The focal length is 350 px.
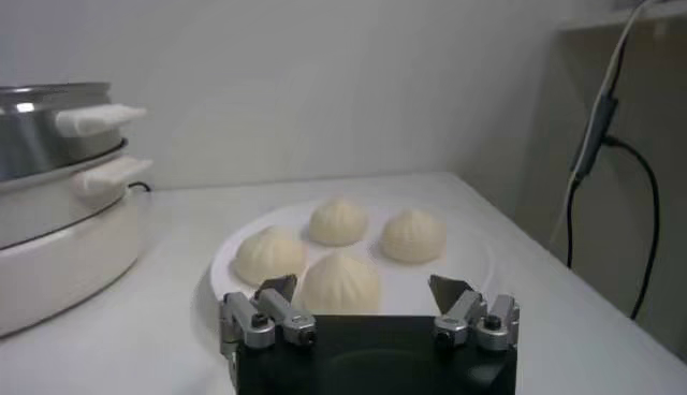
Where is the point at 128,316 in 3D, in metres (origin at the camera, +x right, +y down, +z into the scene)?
(-0.231, 0.123, 0.367)

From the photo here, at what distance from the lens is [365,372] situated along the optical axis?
0.129 meters

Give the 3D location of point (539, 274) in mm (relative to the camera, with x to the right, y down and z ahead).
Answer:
(249, 97, 454)

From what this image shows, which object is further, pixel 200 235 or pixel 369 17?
pixel 369 17

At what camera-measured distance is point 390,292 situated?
0.391 metres

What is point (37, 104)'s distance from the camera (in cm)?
30.6

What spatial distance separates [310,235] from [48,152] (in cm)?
29.9

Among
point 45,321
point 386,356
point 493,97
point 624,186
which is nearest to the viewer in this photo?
point 386,356

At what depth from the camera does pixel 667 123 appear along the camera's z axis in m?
0.673

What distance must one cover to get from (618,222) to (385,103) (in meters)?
0.600

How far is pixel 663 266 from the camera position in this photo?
2.432ft

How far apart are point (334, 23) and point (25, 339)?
597mm

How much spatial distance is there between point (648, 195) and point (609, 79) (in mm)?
278

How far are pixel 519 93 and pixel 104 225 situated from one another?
2.340ft

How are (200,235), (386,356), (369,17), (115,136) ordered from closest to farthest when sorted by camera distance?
1. (386,356)
2. (115,136)
3. (200,235)
4. (369,17)

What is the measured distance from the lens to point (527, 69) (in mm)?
664

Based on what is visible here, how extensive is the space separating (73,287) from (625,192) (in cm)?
98.1

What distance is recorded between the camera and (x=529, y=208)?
0.777 metres

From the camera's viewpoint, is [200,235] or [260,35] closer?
[200,235]

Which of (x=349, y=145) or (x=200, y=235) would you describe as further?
(x=349, y=145)

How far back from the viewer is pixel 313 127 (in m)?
0.681

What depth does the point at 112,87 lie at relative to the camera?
63.1 centimetres

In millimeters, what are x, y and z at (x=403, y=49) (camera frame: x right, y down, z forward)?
(101, -272, 639)
